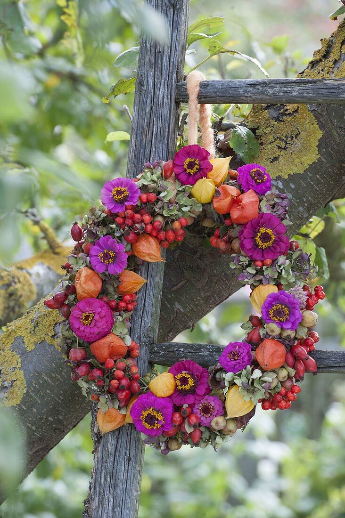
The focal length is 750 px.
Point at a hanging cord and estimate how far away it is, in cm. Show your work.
Position in the image: (199, 115)
Endpoints: (192, 72), (210, 157)
Size in pixels = √((210 − 192)² + (157 − 72)²) = 87 px
Physical size ≈ 12.6 cm
Distance = focal length × physical size ÷ size in pixels = 750 × 12.6 ÷ 87 = 108.6 cm
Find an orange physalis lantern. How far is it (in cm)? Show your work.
Position in the image: (108, 348)
Endpoints: (91, 351), (126, 345)
Size in pixels = √((126 − 91)² + (351 − 345)²) = 36 px
Physical size ≈ 5.0 cm
Distance = focal length × physical size ÷ size in pixels = 750 × 5.0 ÷ 36 = 104.2 cm
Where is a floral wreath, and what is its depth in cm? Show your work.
Position in the image: (117, 287)
Endpoints: (176, 448), (200, 75)
Size in pixels = √((200 − 176)² + (448 − 75)²) = 374 px
Physical size ≈ 52.8 cm
Distance = focal length × physical size ÷ size in pixels = 750 × 52.8 ÷ 374 = 105.9 cm
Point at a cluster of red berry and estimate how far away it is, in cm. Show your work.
Position in the image: (148, 223)
Endpoints: (104, 211), (184, 234)
Size in pixels = √((184 − 104)² + (234 − 211)²) = 83 px
Physical size ≈ 11.8 cm
Distance = focal length × physical size ÷ size in pixels = 750 × 11.8 ÷ 83 = 106.6 cm
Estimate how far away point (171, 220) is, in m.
1.084
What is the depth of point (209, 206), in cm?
109.0
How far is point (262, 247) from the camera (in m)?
1.058
